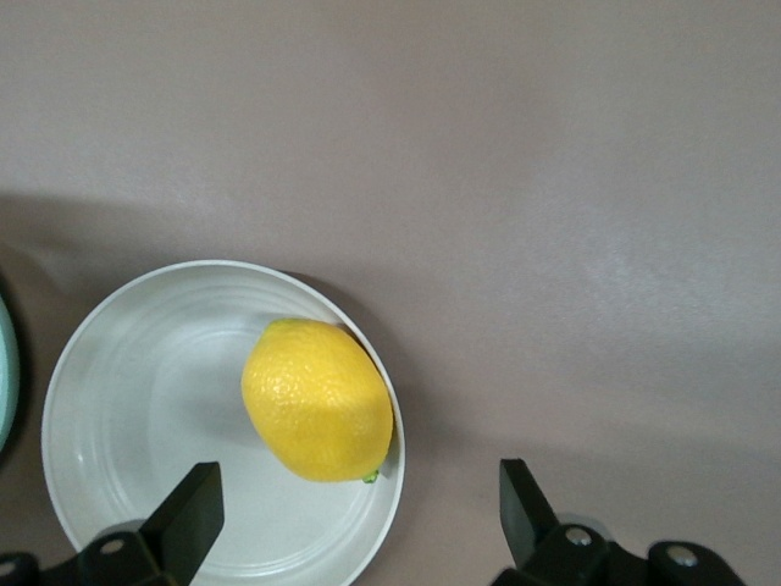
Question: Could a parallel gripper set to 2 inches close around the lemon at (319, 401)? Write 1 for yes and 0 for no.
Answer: 0

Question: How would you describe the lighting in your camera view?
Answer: The lighting is soft and somewhat dim, with shadows on the surface and a faint sheen on the right.

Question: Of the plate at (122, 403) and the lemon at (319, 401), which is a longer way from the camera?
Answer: plate

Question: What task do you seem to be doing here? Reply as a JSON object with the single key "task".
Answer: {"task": "picking up a lemon from a white dish or placing it there"}

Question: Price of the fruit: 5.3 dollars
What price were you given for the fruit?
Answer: 5.3 dollars

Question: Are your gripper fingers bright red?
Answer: No, the gripper fingers are black.

